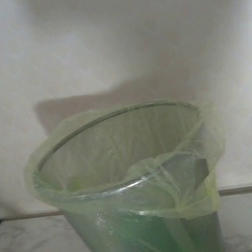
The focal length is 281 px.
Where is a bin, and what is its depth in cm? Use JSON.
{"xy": [145, 204], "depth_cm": 32.1}
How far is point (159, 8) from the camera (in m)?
0.483
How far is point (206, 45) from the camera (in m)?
0.507
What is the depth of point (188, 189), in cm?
34.1
